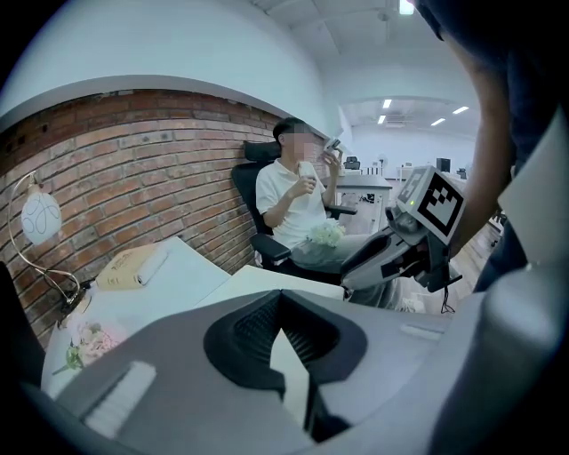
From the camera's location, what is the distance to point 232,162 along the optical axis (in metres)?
0.754

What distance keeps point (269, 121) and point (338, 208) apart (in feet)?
3.030

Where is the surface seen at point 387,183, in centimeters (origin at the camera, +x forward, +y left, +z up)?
(102.0, -97.9, 39.4)

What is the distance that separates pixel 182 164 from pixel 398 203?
2.540ft

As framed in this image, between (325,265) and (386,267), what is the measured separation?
1.502 feet

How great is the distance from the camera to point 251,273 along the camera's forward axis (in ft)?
0.885

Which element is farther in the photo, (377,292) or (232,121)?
(232,121)

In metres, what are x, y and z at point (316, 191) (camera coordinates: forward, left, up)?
(0.835, -0.225, 0.224)

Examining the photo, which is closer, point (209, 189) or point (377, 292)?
point (377, 292)

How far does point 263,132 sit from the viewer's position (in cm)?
94.0

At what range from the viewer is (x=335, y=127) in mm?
2030

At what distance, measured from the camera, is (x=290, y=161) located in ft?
2.436

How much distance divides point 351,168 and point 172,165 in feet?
13.459

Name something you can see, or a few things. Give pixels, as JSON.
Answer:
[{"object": "lamp", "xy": [40, 219]}, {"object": "yellowish book", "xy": [132, 264]}, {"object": "cream cover", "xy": [292, 378]}]

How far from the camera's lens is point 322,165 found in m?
2.190

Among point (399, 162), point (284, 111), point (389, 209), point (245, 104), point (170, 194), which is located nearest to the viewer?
point (389, 209)

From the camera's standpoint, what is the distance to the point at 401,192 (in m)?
0.153

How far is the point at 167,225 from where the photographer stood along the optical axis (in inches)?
19.61
